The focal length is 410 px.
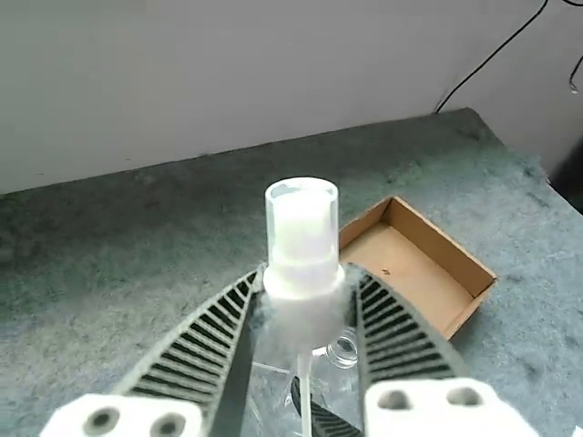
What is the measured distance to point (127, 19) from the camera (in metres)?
0.390

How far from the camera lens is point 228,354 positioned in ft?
0.314

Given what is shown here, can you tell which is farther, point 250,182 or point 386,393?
point 250,182

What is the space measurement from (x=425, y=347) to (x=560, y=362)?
47.2cm

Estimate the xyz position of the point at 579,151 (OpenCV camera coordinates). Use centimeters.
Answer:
(82.5, -19.0, 117.8)

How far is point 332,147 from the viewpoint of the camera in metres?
0.623

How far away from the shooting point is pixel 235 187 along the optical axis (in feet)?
1.765

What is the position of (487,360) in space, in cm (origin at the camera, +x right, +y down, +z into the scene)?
(21.1, 15.3, 44.3)

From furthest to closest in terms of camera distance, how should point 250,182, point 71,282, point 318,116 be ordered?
point 318,116 > point 250,182 > point 71,282

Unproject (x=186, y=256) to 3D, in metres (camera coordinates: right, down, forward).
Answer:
(-0.118, 0.043, 0.461)

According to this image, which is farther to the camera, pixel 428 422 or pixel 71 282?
pixel 71 282

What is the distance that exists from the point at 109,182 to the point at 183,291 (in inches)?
7.05

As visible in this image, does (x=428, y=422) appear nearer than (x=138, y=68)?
Yes

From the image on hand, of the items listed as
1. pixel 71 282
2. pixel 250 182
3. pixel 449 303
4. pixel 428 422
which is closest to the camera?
pixel 428 422

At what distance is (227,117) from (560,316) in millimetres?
480

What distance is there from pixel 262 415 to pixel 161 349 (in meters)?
0.316

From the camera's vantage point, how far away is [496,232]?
569mm

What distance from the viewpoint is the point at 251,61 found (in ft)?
1.605

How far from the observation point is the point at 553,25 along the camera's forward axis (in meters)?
0.701

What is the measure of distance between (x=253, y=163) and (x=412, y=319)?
0.488 metres

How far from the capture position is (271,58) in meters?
0.500

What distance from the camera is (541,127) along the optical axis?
39.32 inches

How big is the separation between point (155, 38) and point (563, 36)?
0.722m
